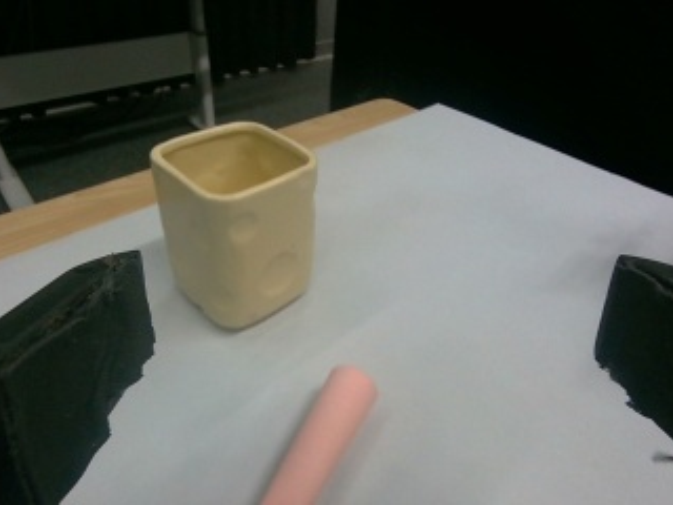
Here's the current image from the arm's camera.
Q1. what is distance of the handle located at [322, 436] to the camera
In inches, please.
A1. About 9.0 in from the camera.

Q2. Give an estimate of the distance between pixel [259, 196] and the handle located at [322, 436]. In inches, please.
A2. Around 5.1 in.

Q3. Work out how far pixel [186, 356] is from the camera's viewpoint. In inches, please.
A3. 11.5 in from the camera.

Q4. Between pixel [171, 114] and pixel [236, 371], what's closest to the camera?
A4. Pixel [236, 371] is nearer.

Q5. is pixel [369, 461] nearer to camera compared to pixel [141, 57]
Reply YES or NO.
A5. YES

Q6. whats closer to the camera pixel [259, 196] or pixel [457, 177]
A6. Pixel [259, 196], by the look of it.

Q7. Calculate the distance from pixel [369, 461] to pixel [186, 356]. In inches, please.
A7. It's about 5.2 in.

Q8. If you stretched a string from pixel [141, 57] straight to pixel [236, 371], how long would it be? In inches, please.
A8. I'd say 64.9 in.

